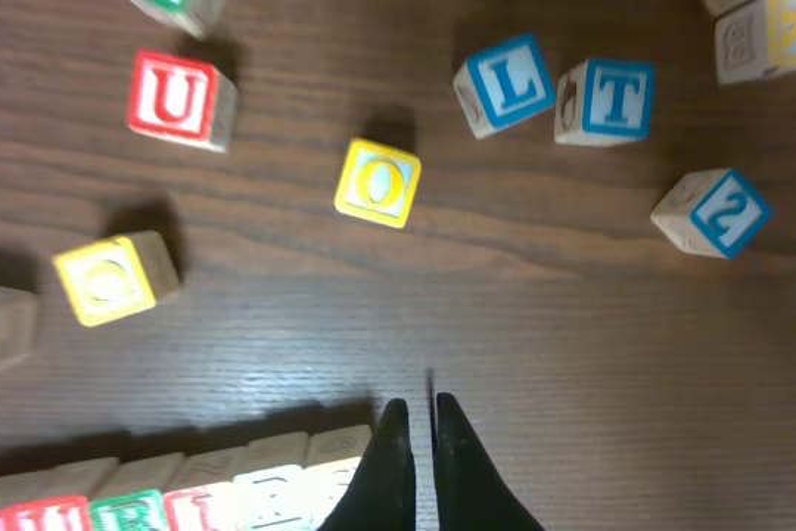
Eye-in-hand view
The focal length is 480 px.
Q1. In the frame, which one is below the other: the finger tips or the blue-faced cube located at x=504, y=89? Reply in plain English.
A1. The finger tips appear below the blue-faced cube located at x=504, y=89 in the frame.

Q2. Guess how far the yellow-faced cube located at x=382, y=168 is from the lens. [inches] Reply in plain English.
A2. It's roughly 7.6 inches from the lens.

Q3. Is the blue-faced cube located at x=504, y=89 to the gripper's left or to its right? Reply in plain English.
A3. I'd say right.

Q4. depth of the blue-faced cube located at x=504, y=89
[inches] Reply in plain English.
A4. Approximately 7.6 inches.

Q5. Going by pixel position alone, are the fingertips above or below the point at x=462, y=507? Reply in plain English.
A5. The fingertips appear above the point at x=462, y=507 in the photo.

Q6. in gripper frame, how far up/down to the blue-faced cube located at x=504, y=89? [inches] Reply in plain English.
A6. It's 2.2 inches up in the gripper's frame.

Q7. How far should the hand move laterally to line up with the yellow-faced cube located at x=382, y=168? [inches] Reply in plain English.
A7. Roughly 0.5 inches to the left.

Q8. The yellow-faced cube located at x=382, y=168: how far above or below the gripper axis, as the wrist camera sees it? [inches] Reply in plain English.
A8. I'd say 1.0 inches up.

